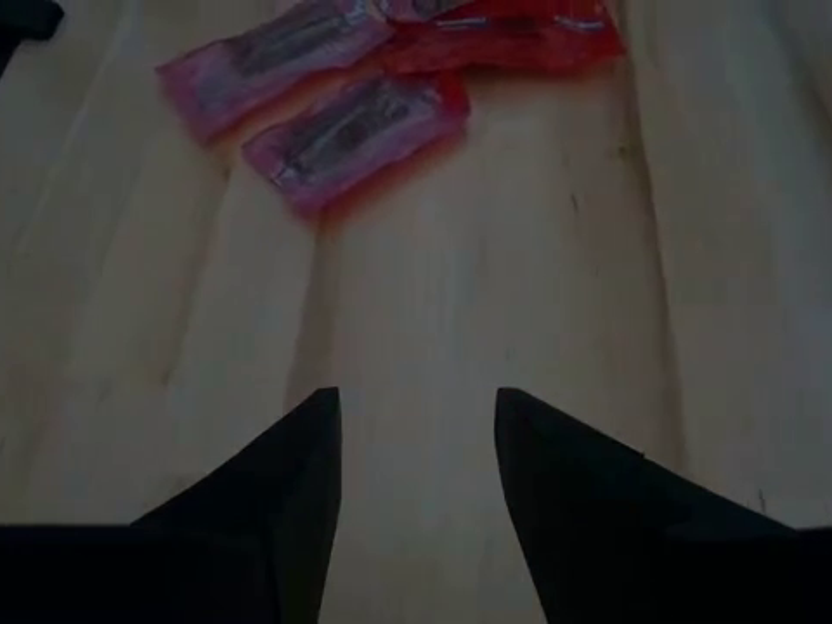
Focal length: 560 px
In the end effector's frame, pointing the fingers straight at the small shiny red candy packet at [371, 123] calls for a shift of 1.0 cm left and 4.8 cm up.
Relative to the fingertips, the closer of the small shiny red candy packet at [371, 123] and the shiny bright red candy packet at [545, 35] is the small shiny red candy packet.
